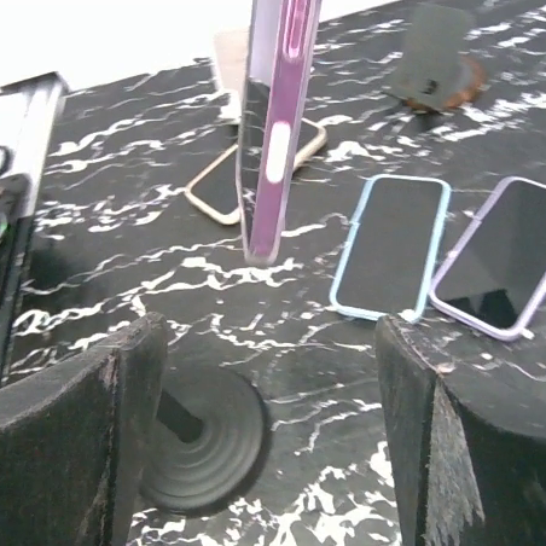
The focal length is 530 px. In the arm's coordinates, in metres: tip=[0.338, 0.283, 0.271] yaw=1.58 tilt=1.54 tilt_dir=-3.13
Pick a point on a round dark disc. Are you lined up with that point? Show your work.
Round dark disc: at (201, 468)
Where the gripper would land, going straight down: (360, 520)
Gap right in the picture: about -0.110 m
Gap up in the picture: about 0.038 m
Picture right, in the arm's axes = (cos(yaw), sin(yaw)) = (cos(1.58), sin(1.58)) = (-0.009, 1.000)
Picture up, in the arm's axes = (-sin(yaw), cos(yaw)) = (-1.000, -0.009)
Move = gap right * picture right + gap up * picture up = -0.110 * (-0.009, 1.000) + 0.038 * (-1.000, -0.009) = (-0.037, -0.110) m
Goal = tip + move = (0.338, 0.283) + (-0.037, -0.110) = (0.301, 0.173) m
Length of the move = sqrt((-0.037)^2 + (-0.110)^2) = 0.116 m
Lined up (within 0.02 m)? 0.116 >= 0.02, so no
